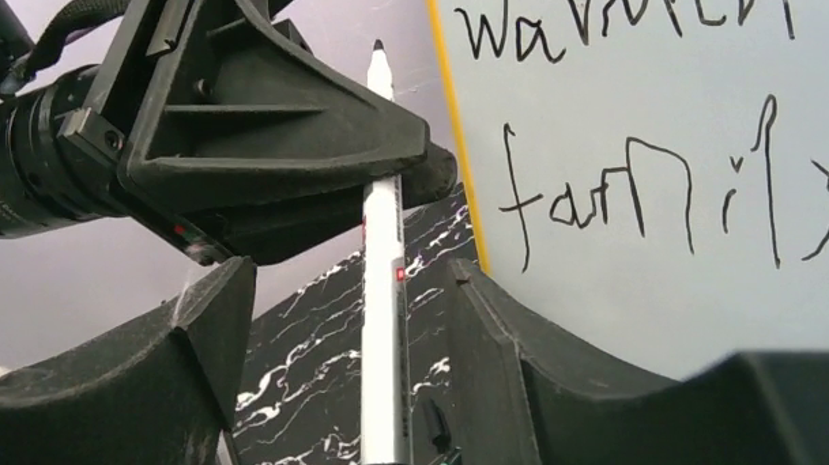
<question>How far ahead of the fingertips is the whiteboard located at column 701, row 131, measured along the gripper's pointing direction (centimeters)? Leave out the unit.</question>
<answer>12.3</answer>
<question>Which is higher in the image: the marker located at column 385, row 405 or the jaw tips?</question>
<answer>the jaw tips</answer>
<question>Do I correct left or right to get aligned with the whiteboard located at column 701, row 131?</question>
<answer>right</answer>
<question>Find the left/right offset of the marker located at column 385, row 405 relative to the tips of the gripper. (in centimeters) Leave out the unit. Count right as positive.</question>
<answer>0.9</answer>
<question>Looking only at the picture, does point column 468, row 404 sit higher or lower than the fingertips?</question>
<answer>lower</answer>
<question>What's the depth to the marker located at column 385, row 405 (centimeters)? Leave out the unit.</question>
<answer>12.0</answer>
